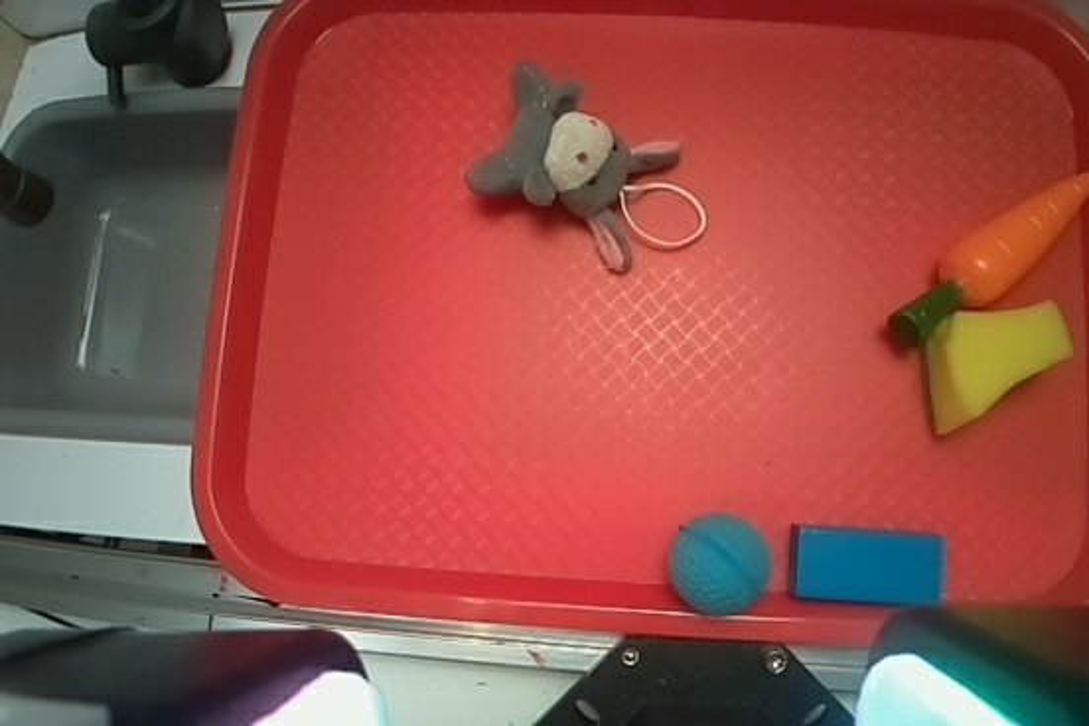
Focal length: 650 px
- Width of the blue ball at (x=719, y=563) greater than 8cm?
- no
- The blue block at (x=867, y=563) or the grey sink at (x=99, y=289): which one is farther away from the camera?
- the grey sink
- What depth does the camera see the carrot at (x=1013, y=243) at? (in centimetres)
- ~26.2cm
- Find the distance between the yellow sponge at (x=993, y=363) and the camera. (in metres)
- ~0.254m
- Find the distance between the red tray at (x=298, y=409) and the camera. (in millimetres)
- ~286mm
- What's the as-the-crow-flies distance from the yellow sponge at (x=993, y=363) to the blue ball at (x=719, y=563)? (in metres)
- ~0.137m
